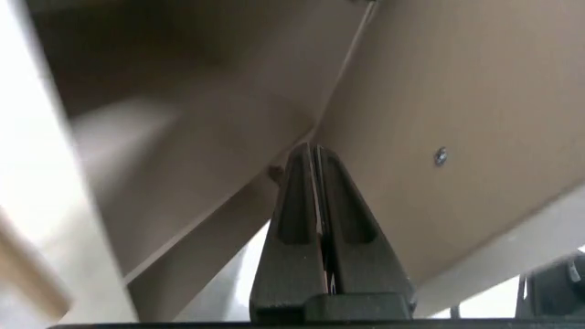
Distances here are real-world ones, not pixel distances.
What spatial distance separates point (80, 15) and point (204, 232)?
487 mm

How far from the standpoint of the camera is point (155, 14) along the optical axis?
615 millimetres

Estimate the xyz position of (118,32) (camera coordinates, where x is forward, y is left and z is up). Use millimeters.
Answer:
(575, 337, 263)

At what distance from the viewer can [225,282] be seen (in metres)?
0.70

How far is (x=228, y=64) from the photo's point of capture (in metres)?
0.59

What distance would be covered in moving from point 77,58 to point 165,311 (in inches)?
18.05

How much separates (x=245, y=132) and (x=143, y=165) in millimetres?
159

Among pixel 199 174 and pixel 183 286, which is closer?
pixel 199 174

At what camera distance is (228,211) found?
2.246 ft

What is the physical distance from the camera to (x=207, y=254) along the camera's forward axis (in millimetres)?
613

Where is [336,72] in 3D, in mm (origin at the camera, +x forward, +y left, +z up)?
(471, -72, 150)

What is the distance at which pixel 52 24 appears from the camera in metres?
0.53

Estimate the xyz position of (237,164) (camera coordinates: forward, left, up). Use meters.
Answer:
(0.423, 0.077, 0.004)

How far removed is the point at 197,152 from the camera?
1.372ft

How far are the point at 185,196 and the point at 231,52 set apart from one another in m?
0.33

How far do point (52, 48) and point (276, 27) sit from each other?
0.37 m

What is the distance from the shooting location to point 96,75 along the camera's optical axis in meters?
0.47

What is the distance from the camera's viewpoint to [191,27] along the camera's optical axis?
1.937 ft

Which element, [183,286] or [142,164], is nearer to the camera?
[142,164]
